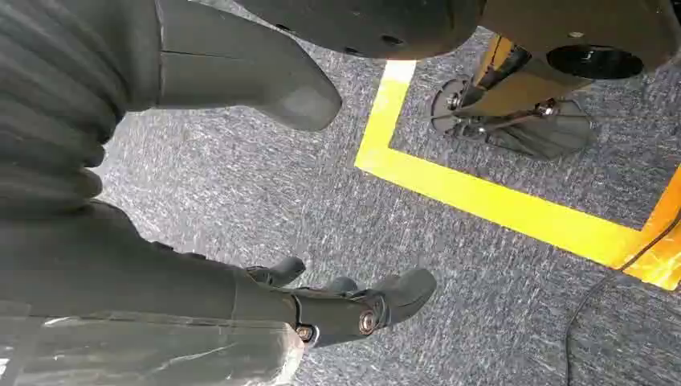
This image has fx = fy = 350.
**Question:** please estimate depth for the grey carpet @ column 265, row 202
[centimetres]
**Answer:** 90.3 centimetres from the camera.

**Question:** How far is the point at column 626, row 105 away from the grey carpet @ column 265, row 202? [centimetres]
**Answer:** Around 74.7 centimetres.

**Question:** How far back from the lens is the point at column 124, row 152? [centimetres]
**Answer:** 132.7 centimetres, roughly.

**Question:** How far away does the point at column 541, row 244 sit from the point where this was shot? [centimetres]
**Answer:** Roughly 55.8 centimetres.

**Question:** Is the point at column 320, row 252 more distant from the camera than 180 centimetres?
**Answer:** No.

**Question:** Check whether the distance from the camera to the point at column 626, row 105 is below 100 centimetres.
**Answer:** Yes.

